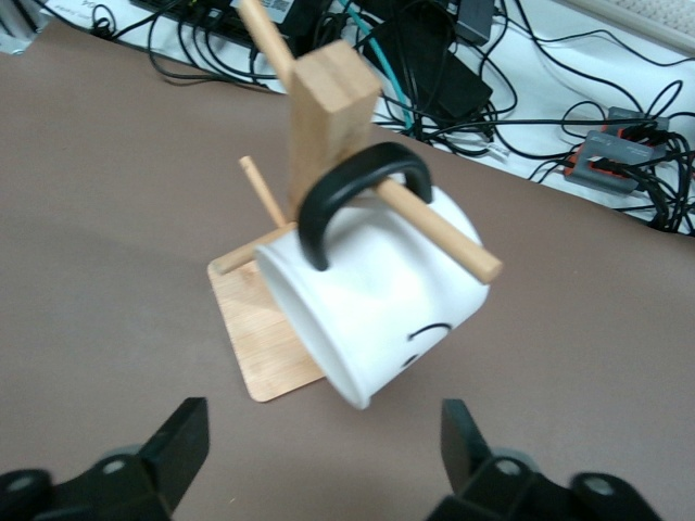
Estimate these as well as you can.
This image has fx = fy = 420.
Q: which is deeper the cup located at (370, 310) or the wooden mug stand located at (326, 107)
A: the cup
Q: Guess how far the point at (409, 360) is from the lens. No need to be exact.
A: 0.21 m
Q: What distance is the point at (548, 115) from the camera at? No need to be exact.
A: 0.62 m
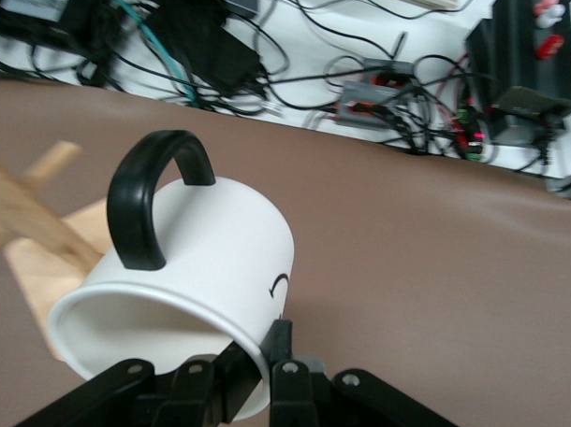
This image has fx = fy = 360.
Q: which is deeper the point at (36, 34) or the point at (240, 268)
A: the point at (36, 34)
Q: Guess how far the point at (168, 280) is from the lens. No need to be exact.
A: 0.13 m
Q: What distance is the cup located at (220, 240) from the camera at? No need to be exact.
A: 0.15 m
